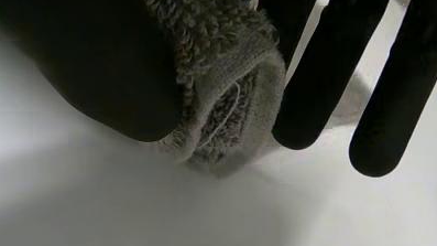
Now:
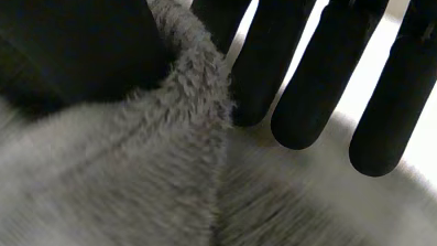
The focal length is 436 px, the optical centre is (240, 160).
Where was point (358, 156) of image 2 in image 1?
on the gripper
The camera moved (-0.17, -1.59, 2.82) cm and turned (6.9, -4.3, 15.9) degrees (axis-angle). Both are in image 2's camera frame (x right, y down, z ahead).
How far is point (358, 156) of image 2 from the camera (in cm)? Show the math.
In image 1: it moves with the camera, so can't triangulate
Estimated depth ~ 12.7 cm
